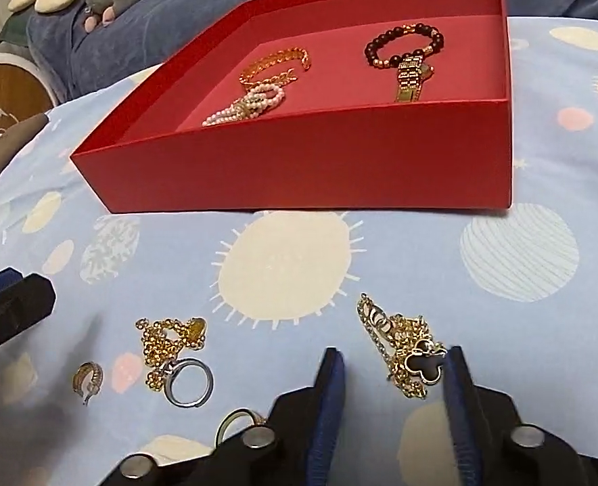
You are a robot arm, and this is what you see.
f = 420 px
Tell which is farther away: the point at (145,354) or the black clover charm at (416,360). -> Comparing the point at (145,354) with the black clover charm at (416,360), the object at greater depth is the point at (145,354).
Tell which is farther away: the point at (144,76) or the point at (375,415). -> Comparing the point at (144,76) with the point at (375,415), the object at greater depth is the point at (144,76).
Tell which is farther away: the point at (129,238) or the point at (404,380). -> Comparing the point at (129,238) with the point at (404,380), the object at greater depth is the point at (129,238).
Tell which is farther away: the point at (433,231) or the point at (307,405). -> Comparing the point at (433,231) with the point at (307,405), the object at greater depth is the point at (433,231).
